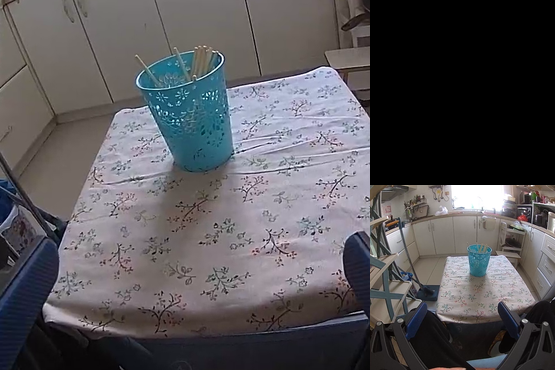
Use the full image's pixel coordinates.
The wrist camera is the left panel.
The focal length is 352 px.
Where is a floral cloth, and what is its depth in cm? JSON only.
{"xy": [244, 210], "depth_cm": 47.1}
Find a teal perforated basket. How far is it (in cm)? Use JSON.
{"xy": [190, 115], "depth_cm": 50.0}
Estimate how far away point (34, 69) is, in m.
1.686
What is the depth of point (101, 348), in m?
0.487
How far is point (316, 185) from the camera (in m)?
0.473
